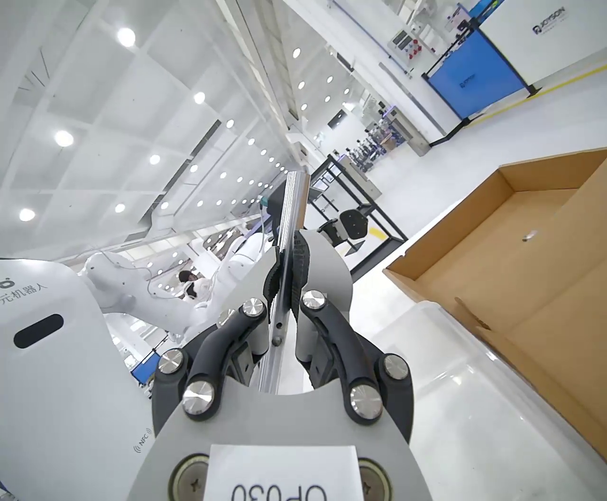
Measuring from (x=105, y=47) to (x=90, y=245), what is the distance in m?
3.18

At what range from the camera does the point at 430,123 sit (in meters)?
3.74

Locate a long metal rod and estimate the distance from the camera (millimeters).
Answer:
[289,237], 128 millimeters

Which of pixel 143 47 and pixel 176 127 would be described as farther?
pixel 176 127

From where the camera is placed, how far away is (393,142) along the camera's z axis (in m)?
5.06

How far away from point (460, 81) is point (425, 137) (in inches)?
44.38

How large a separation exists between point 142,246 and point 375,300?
5645 millimetres

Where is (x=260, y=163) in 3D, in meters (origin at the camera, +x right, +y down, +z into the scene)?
(-0.827, -2.276, 5.956)

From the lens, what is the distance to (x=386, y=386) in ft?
0.22

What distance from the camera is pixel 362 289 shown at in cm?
68.7

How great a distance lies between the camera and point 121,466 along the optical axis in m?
0.29

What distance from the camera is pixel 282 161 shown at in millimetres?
6114

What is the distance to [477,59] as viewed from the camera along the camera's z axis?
2641 mm

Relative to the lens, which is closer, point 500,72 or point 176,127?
point 500,72

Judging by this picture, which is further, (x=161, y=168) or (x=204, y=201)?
(x=204, y=201)

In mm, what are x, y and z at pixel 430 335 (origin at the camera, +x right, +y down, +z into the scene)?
(197, 118, 322)

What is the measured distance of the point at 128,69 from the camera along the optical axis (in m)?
2.35

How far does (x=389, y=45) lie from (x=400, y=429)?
191.09 inches
